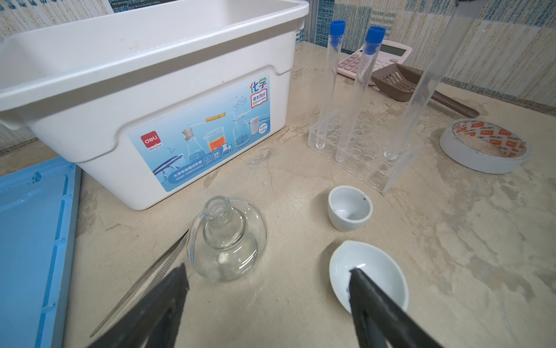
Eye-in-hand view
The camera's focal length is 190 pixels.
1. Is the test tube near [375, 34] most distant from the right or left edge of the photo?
left
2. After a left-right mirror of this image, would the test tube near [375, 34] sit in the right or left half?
left
